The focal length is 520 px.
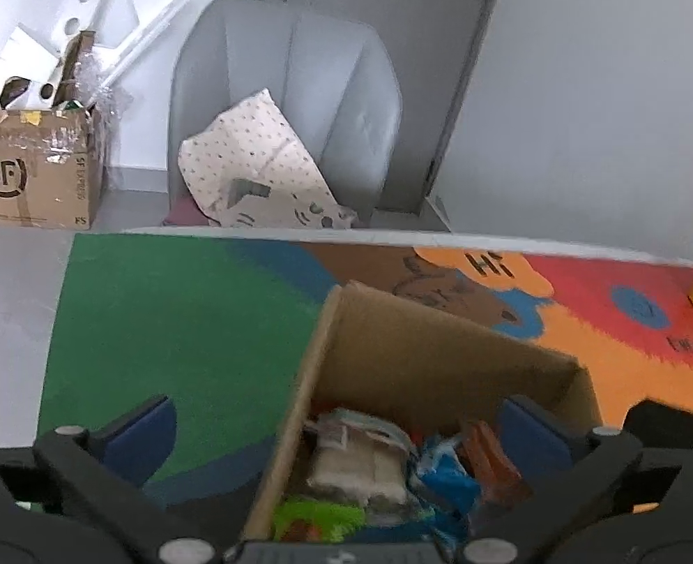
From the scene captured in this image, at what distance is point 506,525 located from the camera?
67mm

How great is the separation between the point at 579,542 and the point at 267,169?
0.94 meters

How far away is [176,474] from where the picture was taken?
26.0cm

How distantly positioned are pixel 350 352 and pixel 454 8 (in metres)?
1.84

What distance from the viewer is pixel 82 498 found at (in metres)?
0.07

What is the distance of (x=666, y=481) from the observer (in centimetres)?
8.3

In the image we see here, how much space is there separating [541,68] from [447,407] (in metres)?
1.55

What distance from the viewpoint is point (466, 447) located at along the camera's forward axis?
0.26 meters

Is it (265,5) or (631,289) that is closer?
(631,289)

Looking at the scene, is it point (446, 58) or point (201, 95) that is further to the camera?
point (446, 58)

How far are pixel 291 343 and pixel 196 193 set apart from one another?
585 mm

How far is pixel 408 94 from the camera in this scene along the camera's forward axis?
1916mm

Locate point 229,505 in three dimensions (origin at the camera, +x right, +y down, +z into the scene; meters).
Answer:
(-0.062, 0.119, 0.254)

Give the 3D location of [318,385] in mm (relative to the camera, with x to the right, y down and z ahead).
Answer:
(-16, 60, 298)

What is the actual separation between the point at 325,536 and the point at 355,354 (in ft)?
0.36

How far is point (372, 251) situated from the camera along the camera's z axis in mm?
508

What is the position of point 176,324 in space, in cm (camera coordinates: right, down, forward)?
(-12.1, 3.1, 35.6)

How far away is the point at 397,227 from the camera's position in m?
2.03

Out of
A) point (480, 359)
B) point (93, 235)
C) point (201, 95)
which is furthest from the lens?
point (201, 95)

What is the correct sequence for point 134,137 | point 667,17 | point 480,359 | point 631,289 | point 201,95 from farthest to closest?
point 134,137, point 667,17, point 201,95, point 631,289, point 480,359

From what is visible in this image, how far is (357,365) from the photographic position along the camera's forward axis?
0.29 m

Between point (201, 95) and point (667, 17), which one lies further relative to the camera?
point (667, 17)

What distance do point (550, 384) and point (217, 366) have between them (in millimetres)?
210
